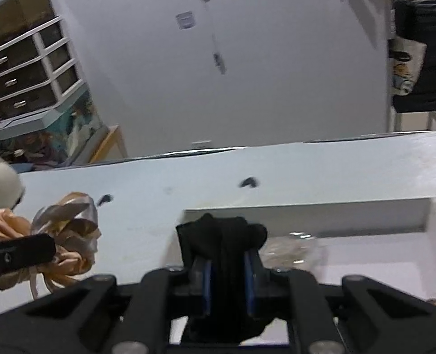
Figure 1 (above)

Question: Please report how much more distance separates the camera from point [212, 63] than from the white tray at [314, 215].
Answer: Point [212, 63] sits 75.8 cm further back.

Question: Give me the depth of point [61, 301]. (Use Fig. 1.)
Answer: It's roughly 7.6 cm from the lens.

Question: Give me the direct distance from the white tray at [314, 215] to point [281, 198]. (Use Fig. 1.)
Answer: My estimate is 9.3 cm.

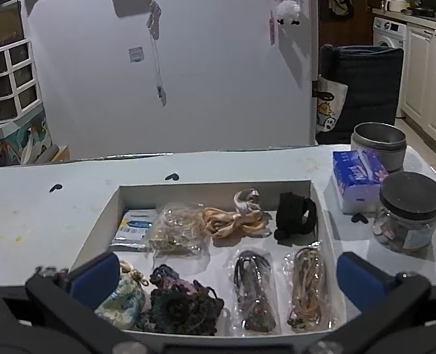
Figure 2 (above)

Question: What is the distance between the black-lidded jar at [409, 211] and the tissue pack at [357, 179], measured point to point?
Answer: roughly 11.8 cm

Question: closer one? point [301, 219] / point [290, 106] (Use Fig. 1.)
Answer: Point [301, 219] is nearer.

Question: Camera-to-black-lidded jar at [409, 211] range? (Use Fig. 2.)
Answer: The depth is 38.7 cm.

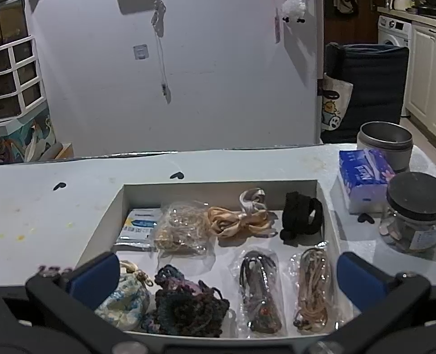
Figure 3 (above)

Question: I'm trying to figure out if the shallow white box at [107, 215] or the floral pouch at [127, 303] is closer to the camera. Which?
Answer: the floral pouch

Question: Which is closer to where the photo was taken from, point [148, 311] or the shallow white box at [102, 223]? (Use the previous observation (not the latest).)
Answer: Looks like point [148, 311].

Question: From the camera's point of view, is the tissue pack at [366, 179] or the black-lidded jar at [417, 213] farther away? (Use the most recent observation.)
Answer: The farther one is the tissue pack.

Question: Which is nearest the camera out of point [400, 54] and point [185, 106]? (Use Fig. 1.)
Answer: Point [400, 54] is closest.

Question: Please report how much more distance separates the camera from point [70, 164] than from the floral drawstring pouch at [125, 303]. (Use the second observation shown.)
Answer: Roughly 40.4 cm.

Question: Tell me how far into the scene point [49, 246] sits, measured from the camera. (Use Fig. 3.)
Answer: It's roughly 50.8 cm from the lens.

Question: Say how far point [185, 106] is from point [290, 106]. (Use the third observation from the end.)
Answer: Approximately 40.6 cm.

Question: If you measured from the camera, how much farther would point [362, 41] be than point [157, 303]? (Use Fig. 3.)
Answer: That's about 267.7 cm.

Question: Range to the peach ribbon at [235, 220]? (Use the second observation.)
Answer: 49.2 cm from the camera.

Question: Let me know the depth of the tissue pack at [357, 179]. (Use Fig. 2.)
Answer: Close to 49.3 cm.

